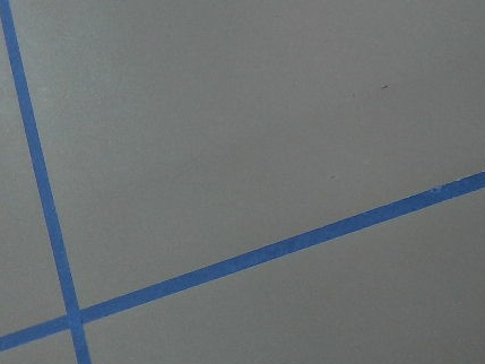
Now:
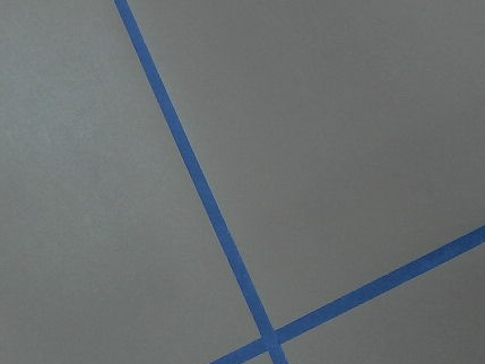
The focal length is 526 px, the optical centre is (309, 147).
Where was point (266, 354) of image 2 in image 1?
[67, 331]
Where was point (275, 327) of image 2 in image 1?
[81, 306]
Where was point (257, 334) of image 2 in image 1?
[63, 310]
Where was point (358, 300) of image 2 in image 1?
[163, 292]
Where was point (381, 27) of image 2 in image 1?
[233, 28]
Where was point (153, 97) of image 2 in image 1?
[7, 62]
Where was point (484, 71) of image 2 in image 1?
[320, 87]
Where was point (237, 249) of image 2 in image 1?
[60, 225]
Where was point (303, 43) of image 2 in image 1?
[158, 31]
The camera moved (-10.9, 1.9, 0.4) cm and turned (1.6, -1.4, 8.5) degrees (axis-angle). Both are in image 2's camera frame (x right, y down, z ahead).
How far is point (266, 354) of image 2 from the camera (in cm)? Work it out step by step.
Same point in image 1: (67, 331)
Lens distortion: small
Without the rotation = (67, 331) rotated by (-1.6, 1.4, -8.5) degrees = (111, 379)
Shift in x = 111 - 266 = -155 px
Pixels from centre = 111 - 309 = -198 px
Depth = (focal length * move right - pixels from centre * move ahead) / shift = (526 * (-10.9) - (-198) * 0.4) / (-155) = (-5733.4 - (-79.2)) / (-155) = -5654.2 / (-155) = 36.5 cm
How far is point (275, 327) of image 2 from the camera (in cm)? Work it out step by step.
Same point in image 1: (81, 306)
Lens distortion: small
Without the rotation = (81, 306) rotated by (-1.6, 1.4, -8.5) degrees = (121, 352)
Shift in x = 121 - 275 = -154 px
Pixels from centre = 121 - 309 = -188 px
Depth = (focal length * move right - pixels from centre * move ahead) / shift = (526 * (-10.9) - (-188) * 0.4) / (-154) = (-5733.4 - (-75.2)) / (-154) = -5658.2 / (-154) = 36.7 cm
